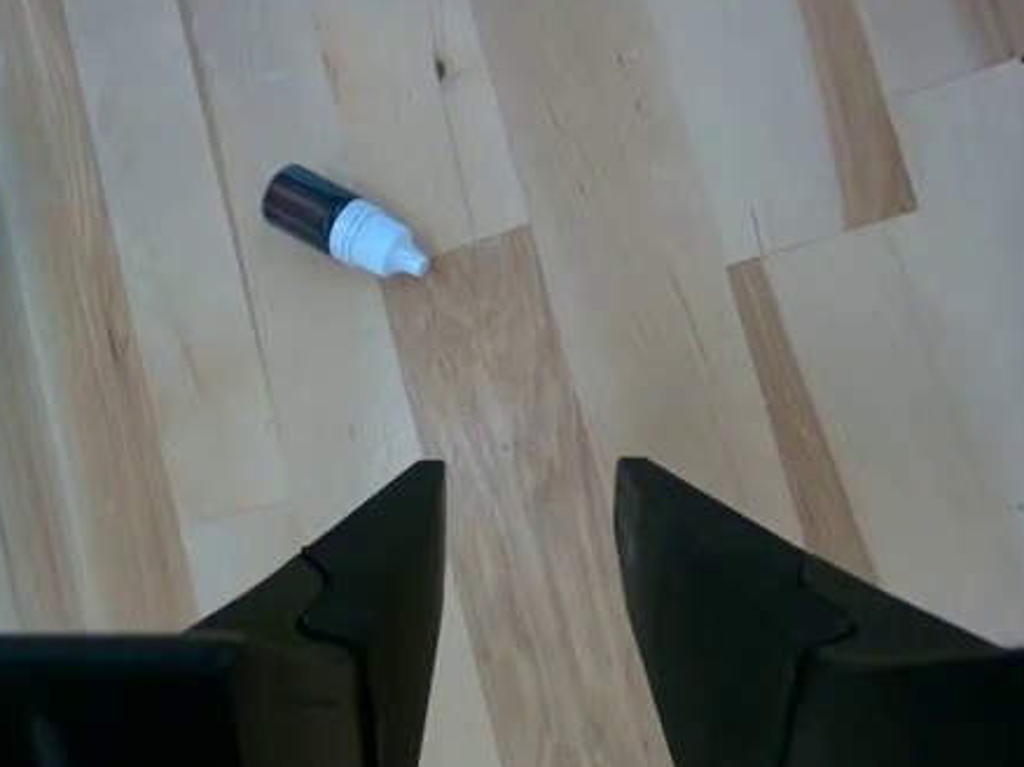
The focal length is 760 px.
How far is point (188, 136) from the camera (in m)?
0.237
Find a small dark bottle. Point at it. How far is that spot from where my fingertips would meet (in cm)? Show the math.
Where the fingertips would meet: at (535, 498), depth ≈ 11.0 cm
Small dark bottle: at (312, 206), depth ≈ 20.3 cm
Ahead = object depth − fingertip depth = 20.3 − 11.0 = 9.3 cm
Right of the fingertips ≈ -5.1 cm
Down from the fingertips ≈ -6.2 cm
Distance = √(ahead² + right² + down²) = √(9.3² + (-5.1)² + (-6.2)²) = 12.3 cm
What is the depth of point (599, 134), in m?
0.195
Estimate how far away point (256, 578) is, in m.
0.230
